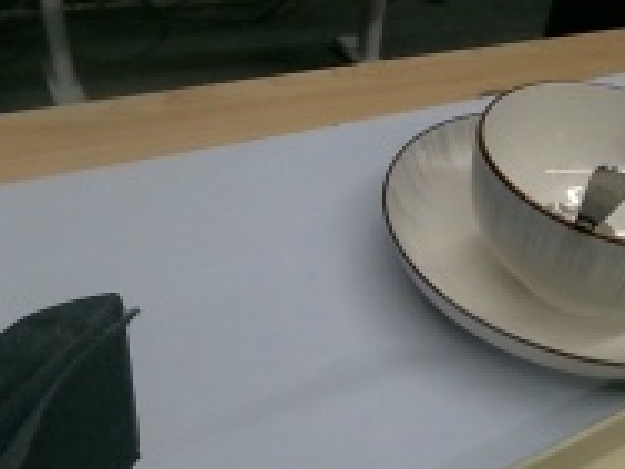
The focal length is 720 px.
Let me know the depth of the spot at (410, 354). Say it as you would aloud. twenty-nine centimetres
Tell me if the spot at (290, 78) is nearer to the camera than 20 centimetres. no
Which of the spot at (221, 407) and the spot at (367, 121) is at the front, depth-wise? the spot at (221, 407)
